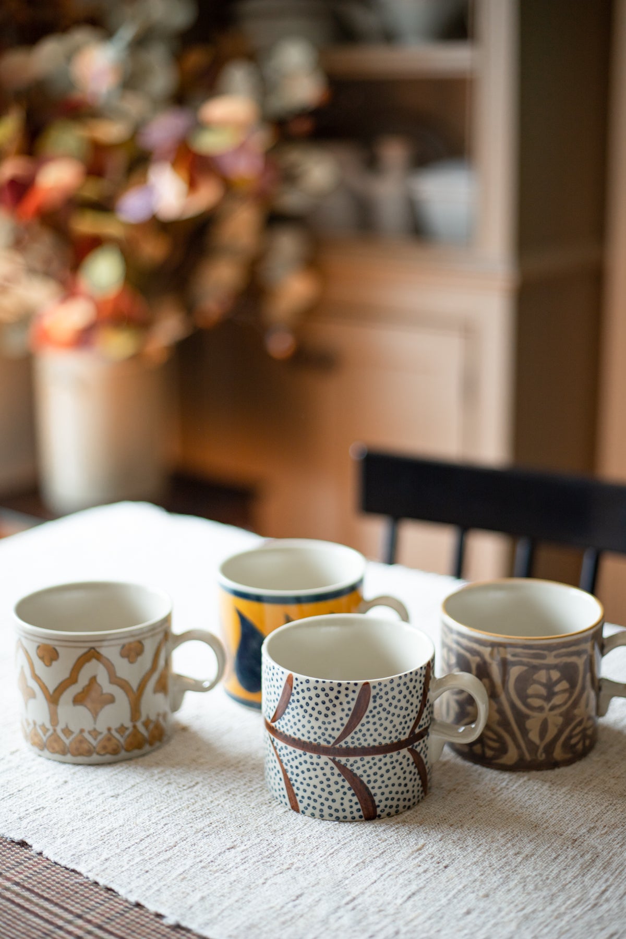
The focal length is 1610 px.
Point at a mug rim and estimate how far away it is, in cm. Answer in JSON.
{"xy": [357, 619], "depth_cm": 88.0}
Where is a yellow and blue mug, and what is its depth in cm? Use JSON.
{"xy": [285, 599], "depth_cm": 90.6}
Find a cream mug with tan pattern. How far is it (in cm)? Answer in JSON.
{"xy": [100, 670], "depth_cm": 85.6}
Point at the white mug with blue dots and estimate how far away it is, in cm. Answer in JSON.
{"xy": [356, 714], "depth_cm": 80.3}
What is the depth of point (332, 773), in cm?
81.3
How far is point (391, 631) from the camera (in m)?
0.876
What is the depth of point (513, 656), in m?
0.848
